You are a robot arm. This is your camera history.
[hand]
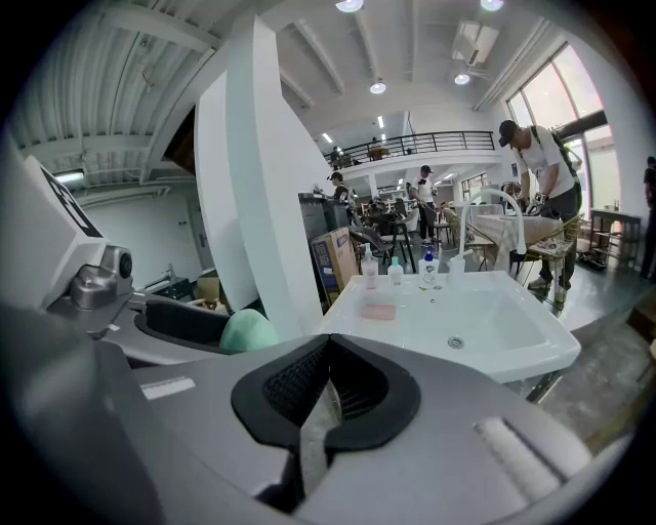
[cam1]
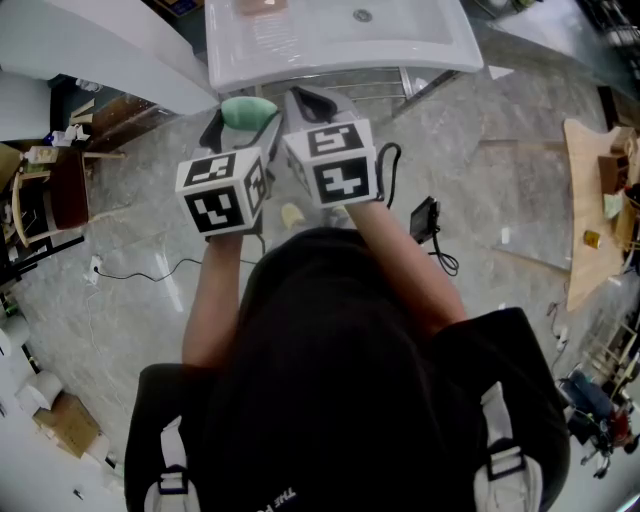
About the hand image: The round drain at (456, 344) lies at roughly 44 centimetres from the camera.
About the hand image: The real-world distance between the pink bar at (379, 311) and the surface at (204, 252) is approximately 424 centimetres.
